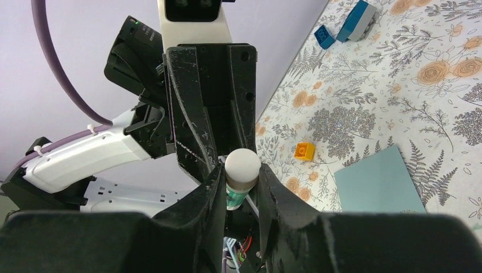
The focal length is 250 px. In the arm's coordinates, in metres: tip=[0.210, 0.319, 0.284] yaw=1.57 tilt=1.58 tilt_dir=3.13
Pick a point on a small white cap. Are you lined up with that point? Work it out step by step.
Small white cap: pixel (243, 163)
Spot straight below the gripper: (440, 251)
Offset right in the picture ≈ 0.013 m, ignoring height (the point only appears left of the landing spot because of the viewpoint)
Offset up in the picture ≈ -0.007 m, ignoring height (the point only appears above the landing spot because of the viewpoint)
Picture right, in the arm's axes = (cos(yaw), sin(yaw)) = (cos(1.57), sin(1.57)) = (0.001, 1.000)
Picture up, in the arm's axes = (-sin(yaw), cos(yaw)) = (-1.000, 0.001)
Move = offset right · picture right + offset up · picture up = 0.013 · (0.001, 1.000) + (-0.007) · (-1.000, 0.001) = (0.007, 0.013) m
Target = tip + move = (0.210, 0.319) + (0.007, 0.013) = (0.217, 0.332) m
Distance to move = √(0.007² + 0.013²) = 0.015 m
Lined up (within 0.02 m)? 0.015 < 0.02, so yes
